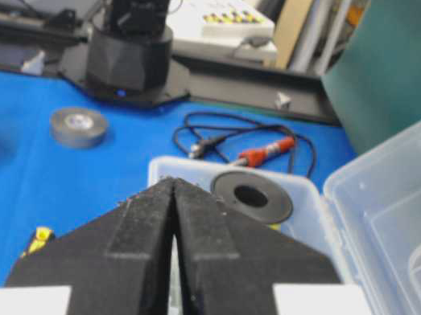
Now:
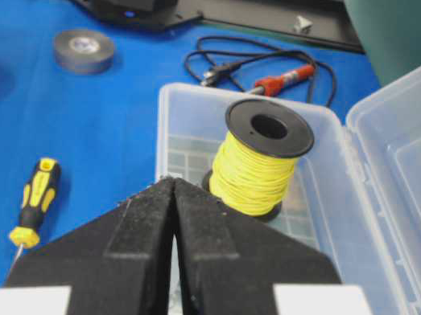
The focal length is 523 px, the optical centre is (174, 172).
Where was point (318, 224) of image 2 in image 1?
hidden
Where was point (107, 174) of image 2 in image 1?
hidden
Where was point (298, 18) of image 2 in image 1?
[278, 94]
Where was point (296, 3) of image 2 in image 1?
[277, 81]
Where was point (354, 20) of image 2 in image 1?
[331, 96]
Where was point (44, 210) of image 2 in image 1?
hidden
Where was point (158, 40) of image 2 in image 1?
[147, 116]
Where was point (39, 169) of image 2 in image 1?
[36, 238]
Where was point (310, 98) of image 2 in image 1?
[291, 169]
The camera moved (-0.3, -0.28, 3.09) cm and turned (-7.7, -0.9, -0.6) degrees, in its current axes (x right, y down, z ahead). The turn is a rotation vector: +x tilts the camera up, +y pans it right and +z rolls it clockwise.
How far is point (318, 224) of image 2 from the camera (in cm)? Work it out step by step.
Same point in image 1: hidden, so can't triangulate
Depth by eye ≈ 48.8 cm
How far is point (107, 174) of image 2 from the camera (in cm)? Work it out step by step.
Same point in image 1: hidden, so can't triangulate
Depth by eye ≈ 48.3 cm
